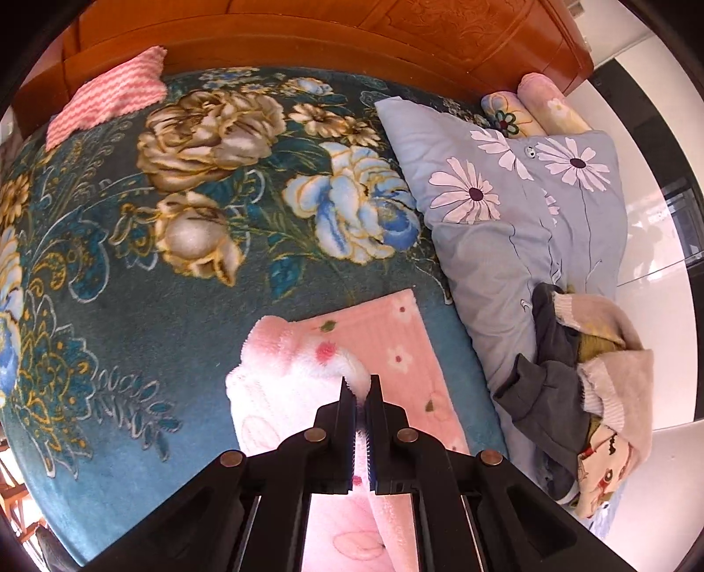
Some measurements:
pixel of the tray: Not in this picture.
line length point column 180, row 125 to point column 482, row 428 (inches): 24.2
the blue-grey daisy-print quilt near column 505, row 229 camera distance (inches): 14.1
